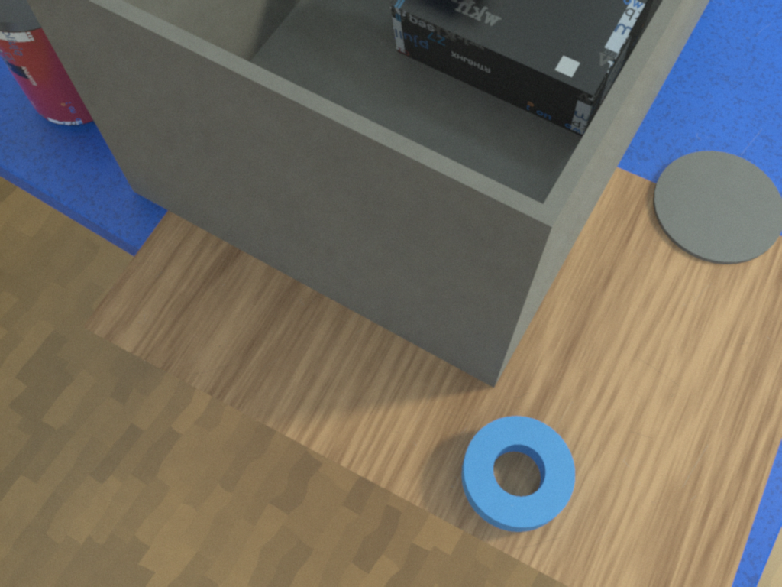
Of pixel x=521, y=252 and the coaster located at x=718, y=207, which has the smaller depth?
Pixel x=521, y=252
Distance of pixel x=772, y=396 from the lens?
0.537 m
Is pixel x=603, y=118 more than 0.3 m from where the picture was taken?
Yes
How much farther from the camera is pixel x=376, y=525 than pixel x=21, y=23?
0.873 m
